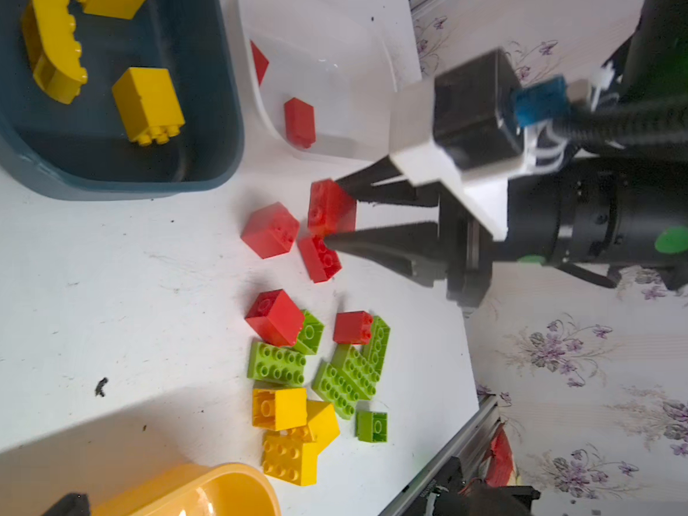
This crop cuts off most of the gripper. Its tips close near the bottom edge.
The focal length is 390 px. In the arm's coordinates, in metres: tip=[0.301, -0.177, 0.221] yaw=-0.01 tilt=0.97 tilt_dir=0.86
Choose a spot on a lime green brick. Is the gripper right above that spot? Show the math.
Lime green brick: pixel (274, 364)
Going straight down, the gripper lands at: (57, 429)
Gap right in the picture: about 0.177 m
Gap up in the picture: about 0.041 m
Picture right, in the arm's axes = (cos(yaw), sin(yaw)) = (cos(-0.01), sin(-0.01)) = (1.000, -0.010)
Picture up, in the arm's axes = (-sin(yaw), cos(yaw)) = (0.010, 1.000)
Move = gap right * picture right + gap up * picture up = 0.177 * (1.000, -0.010) + 0.041 * (0.010, 1.000) = (0.177, 0.039) m
New position = tip + move = (0.301, -0.177) + (0.177, 0.039) = (0.478, -0.138) m
Length of the move = sqrt(0.177^2 + 0.039^2) = 0.181 m
Lined up (within 0.02 m)? 0.181 >= 0.02, so no
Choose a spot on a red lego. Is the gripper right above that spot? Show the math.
Red lego: pixel (274, 315)
Going straight down, the gripper lands at: (57, 429)
Gap right in the picture: about 0.156 m
Gap up in the picture: about 0.080 m
Picture right, in the arm's axes = (cos(yaw), sin(yaw)) = (cos(-0.01), sin(-0.01)) = (1.000, -0.010)
Picture up, in the arm's axes = (-sin(yaw), cos(yaw)) = (0.010, 1.000)
Move = gap right * picture right + gap up * picture up = 0.156 * (1.000, -0.010) + 0.080 * (0.010, 1.000) = (0.157, 0.078) m
New position = tip + move = (0.301, -0.177) + (0.157, 0.078) = (0.458, -0.099) m
Length of the move = sqrt(0.157^2 + 0.078^2) = 0.175 m
Lined up (within 0.02 m)? 0.175 >= 0.02, so no
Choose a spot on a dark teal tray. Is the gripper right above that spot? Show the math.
Dark teal tray: pixel (65, 150)
Going straight down, the gripper lands at: (57, 429)
Gap right in the picture: about -0.015 m (as if seen from straight overhead; perspective puts the point's pixel right of the landing spot)
Gap up in the picture: about 0.171 m
Picture right, in the arm's axes = (cos(yaw), sin(yaw)) = (cos(-0.01), sin(-0.01)) = (1.000, -0.010)
Picture up, in the arm's axes = (-sin(yaw), cos(yaw)) = (0.010, 1.000)
Move = gap right * picture right + gap up * picture up = -0.015 * (1.000, -0.010) + 0.171 * (0.010, 1.000) = (-0.013, 0.171) m
New position = tip + move = (0.301, -0.177) + (-0.013, 0.171) = (0.288, -0.006) m
Length of the move = sqrt((-0.013)^2 + 0.171^2) = 0.171 m
Lined up (within 0.02 m)? 0.171 >= 0.02, so no
